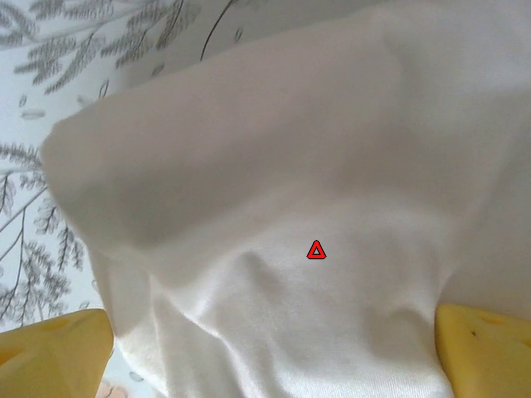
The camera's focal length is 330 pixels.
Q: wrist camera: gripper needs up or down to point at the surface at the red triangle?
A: up
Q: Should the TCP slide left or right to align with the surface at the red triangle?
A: right
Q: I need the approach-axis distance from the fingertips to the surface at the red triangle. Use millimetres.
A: 11
